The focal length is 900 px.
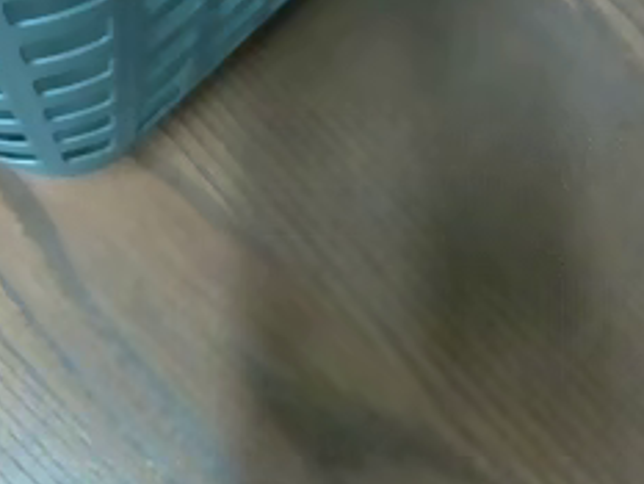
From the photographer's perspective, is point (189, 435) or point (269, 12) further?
point (269, 12)

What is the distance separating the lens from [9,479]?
1.028 feet

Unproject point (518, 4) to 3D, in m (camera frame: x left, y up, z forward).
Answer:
(-0.086, 0.105, 0.401)

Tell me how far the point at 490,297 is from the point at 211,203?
11.7cm

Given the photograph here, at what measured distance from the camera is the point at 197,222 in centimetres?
35.1

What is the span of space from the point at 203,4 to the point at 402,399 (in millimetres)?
165

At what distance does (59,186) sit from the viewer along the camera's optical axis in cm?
34.6

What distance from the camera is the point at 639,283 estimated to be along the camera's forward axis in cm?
37.4

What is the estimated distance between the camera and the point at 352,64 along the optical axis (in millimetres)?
380

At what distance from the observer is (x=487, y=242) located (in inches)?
14.49

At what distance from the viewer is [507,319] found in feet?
1.182

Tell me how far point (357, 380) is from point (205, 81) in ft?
0.443

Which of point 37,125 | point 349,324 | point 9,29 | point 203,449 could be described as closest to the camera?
point 9,29

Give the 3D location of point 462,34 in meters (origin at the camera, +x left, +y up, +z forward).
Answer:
(-0.060, 0.089, 0.392)

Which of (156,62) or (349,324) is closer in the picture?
(156,62)

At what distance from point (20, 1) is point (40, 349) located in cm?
16.2

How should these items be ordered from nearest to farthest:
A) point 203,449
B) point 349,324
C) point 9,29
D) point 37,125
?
1. point 9,29
2. point 37,125
3. point 203,449
4. point 349,324

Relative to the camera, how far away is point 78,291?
336 mm

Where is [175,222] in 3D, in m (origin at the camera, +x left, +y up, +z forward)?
(0.058, 0.008, 0.349)

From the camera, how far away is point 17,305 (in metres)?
0.331

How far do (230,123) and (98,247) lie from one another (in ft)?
0.242

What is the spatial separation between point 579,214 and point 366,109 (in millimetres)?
98

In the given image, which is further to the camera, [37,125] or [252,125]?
[252,125]
